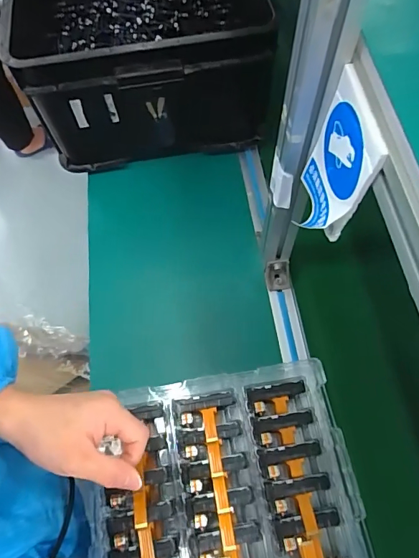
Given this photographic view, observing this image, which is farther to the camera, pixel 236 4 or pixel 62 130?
pixel 236 4

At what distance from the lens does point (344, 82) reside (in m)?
0.36

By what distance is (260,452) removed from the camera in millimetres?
446

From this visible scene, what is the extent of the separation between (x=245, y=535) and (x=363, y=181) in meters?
0.36

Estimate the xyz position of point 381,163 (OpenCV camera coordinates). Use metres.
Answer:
(0.131, -0.088, 0.313)

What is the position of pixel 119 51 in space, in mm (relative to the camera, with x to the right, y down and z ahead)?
(-133, -335, 607)

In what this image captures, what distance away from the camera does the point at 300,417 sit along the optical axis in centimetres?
45.9

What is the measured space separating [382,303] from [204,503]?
44.9cm

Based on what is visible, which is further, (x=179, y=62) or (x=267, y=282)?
(x=267, y=282)

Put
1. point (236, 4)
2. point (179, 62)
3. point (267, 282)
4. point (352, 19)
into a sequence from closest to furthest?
point (352, 19)
point (179, 62)
point (267, 282)
point (236, 4)

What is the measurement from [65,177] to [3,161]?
396 mm

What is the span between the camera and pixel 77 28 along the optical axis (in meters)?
0.95

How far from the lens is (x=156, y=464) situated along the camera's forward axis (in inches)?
17.55

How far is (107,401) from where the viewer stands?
1.306ft

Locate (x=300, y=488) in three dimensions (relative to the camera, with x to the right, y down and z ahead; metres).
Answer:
(0.094, 0.218, 0.428)

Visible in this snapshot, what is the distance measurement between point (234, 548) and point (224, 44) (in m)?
0.65

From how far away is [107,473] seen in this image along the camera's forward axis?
1.224ft

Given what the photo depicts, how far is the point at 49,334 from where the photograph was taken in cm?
111.8

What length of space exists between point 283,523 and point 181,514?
0.10 m

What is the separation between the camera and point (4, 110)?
4.802 feet

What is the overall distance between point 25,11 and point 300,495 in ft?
3.87

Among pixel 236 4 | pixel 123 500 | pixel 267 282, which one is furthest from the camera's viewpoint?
pixel 236 4

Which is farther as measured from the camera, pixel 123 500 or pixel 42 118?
pixel 42 118
